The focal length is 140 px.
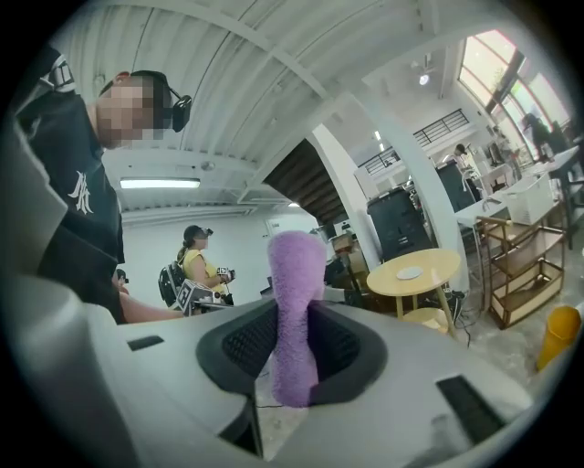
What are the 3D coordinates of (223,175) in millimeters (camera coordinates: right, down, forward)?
(-1189, -961, 2103)

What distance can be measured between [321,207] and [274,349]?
9.190ft

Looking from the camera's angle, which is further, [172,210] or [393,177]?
[393,177]

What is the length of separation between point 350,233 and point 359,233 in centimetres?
53.2

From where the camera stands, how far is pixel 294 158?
6.692 feet

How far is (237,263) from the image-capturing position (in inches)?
113.92

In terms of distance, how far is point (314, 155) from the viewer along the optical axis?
1.986 metres

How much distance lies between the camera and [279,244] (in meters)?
0.102

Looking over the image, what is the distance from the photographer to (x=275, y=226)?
3.849m

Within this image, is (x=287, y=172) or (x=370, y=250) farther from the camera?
(x=287, y=172)

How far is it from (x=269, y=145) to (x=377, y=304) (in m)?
2.506

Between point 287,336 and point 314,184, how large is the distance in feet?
8.200

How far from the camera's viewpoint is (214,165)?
66.53 inches

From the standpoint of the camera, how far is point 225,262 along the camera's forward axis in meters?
2.735

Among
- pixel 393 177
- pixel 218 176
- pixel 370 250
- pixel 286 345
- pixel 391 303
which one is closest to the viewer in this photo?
pixel 286 345

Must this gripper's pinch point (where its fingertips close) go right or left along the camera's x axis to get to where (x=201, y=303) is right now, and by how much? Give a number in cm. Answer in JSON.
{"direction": "left", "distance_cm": 18.6}

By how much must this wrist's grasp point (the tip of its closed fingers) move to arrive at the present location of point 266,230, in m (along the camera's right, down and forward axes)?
(-0.702, -0.103, 3.570)

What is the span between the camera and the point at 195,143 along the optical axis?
4.457 ft

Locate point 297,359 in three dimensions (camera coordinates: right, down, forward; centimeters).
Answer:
(0.3, 10.7, 9.2)

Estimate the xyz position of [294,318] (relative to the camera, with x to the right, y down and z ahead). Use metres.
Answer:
(0.001, 0.067, 0.097)

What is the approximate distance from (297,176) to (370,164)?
3379 mm

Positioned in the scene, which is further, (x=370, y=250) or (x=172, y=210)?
(x=172, y=210)

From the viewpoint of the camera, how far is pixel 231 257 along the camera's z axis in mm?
2859

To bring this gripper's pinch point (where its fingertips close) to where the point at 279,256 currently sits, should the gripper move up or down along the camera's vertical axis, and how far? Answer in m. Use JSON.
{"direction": "up", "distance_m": 0.036}

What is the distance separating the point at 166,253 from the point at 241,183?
1.979 m

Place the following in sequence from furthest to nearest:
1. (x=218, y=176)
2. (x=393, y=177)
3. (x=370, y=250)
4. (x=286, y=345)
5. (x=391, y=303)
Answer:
(x=393, y=177) → (x=218, y=176) → (x=370, y=250) → (x=391, y=303) → (x=286, y=345)

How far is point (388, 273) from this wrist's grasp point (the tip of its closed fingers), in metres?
0.878
